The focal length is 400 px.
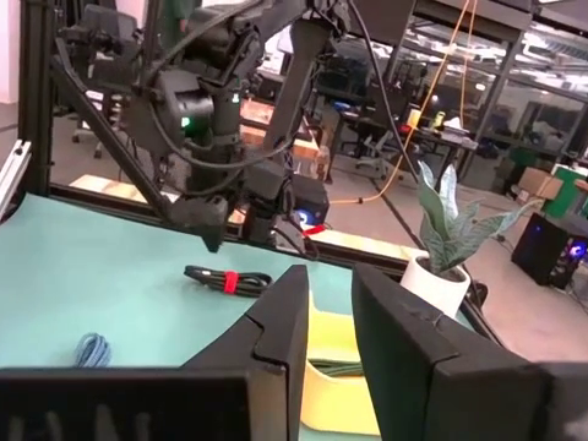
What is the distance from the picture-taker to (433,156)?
3999mm

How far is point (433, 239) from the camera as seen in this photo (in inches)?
23.54

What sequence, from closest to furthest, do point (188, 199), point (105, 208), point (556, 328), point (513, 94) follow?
point (188, 199)
point (105, 208)
point (556, 328)
point (513, 94)

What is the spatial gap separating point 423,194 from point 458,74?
14.416 ft

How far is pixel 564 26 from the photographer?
14.107 feet

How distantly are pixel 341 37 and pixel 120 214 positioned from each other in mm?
452

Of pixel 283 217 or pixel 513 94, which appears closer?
pixel 283 217

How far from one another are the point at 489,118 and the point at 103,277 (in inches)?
199.07

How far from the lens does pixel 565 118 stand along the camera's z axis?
15.382 feet

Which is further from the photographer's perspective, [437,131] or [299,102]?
[437,131]

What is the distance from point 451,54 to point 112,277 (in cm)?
460.7

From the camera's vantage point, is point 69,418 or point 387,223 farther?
point 387,223

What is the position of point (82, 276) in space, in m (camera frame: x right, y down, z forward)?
(-0.264, 0.070, 0.500)

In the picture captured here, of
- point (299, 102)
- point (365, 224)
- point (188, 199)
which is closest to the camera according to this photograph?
point (188, 199)

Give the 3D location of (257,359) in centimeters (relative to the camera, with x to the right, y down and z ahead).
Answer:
(-0.5, 2.1, 6.0)

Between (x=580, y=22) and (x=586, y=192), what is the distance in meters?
2.218

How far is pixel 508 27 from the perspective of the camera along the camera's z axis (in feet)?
13.687

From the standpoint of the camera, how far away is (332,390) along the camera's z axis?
346 mm

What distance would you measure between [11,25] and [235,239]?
12.880ft

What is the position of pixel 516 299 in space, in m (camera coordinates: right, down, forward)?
(1.553, 0.551, 2.744)

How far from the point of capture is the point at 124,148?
1.976ft

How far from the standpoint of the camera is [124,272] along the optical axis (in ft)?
1.728

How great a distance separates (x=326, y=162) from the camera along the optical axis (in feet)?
14.545
